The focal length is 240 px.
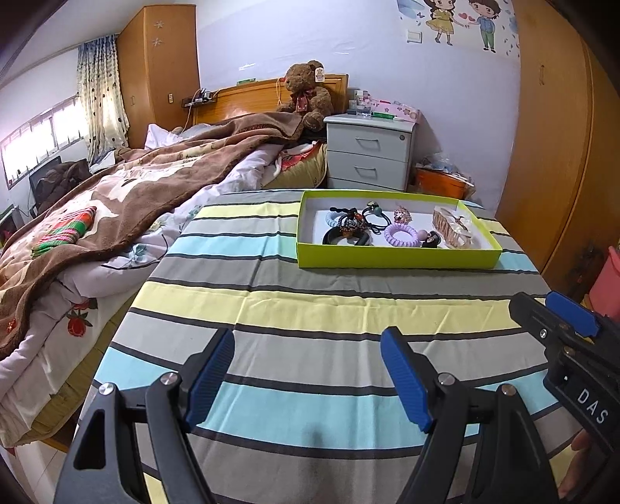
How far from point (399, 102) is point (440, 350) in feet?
4.65

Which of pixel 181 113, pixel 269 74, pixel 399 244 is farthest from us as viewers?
pixel 181 113

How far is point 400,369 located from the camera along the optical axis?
0.284 ft

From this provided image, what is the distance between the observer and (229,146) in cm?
87.7

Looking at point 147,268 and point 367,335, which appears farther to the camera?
point 147,268

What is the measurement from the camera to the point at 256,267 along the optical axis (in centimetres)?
27.4

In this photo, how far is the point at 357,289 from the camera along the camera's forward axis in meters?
0.24

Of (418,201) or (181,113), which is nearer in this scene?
(418,201)

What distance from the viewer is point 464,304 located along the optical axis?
0.22 m

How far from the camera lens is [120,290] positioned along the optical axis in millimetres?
408

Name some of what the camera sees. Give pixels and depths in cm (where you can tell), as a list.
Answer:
- white bedside cabinet (370, 155): 95.0 cm
- shallow lime-green box (395, 258): 25.3 cm
- purple coil hair tie (401, 233)
- unmade bed (116, 209): 60.9 cm

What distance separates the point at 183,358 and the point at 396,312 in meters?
0.21

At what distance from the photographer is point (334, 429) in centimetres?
14.0

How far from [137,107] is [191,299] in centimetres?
239.6

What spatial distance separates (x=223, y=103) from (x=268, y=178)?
4.350ft

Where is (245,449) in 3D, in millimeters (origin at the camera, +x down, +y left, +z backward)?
(129, 43, -128)

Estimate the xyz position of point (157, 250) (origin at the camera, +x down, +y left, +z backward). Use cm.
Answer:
(-3.7, 33.7, -46.5)

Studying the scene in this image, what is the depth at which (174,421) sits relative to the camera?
51mm
